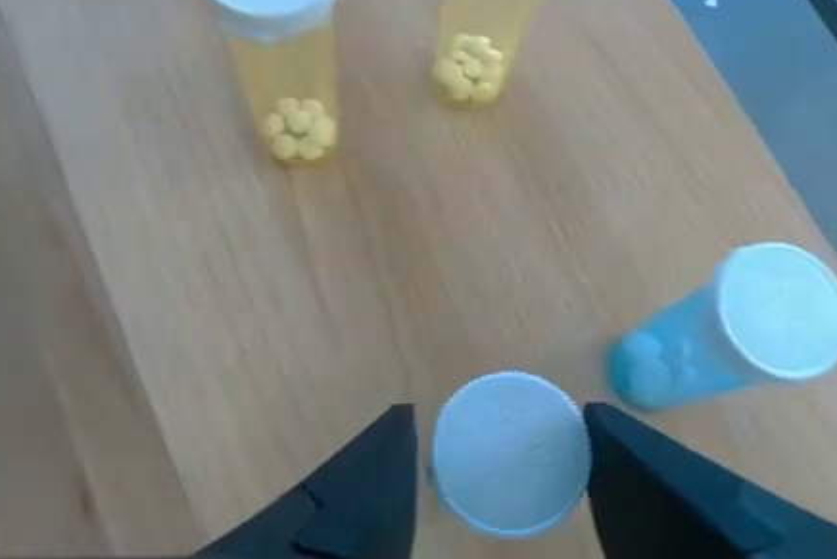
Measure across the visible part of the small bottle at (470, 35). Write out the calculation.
Actual size ≈ 2.3 cm
Opposite edges: (440, 31), (522, 43)
Size in the image = √((522 − 440)² + (43 − 31)²) = 83 px
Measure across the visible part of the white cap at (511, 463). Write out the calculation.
Actual size ≈ 2.7 cm
Opposite edges: (511, 371), (511, 536)
Size in the image = 536 − 371 = 165 px
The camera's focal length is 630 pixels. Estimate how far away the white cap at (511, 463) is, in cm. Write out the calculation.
Distance = focal length × actual size ÷ size in the image = 630 × 2.7 ÷ 165 = 10.3 cm
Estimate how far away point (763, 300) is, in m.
0.11
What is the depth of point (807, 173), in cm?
132.8
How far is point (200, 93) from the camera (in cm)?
17.7
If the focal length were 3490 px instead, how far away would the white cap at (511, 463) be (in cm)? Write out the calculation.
Distance = focal length × actual size ÷ size in the image = 3490 × 2.7 ÷ 165 = 57.1 cm
